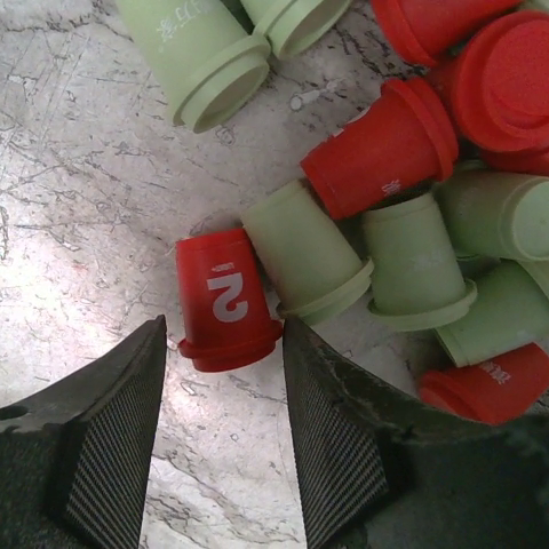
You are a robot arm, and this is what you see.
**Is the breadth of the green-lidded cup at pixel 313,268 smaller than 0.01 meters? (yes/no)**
no

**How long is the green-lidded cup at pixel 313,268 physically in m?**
0.04

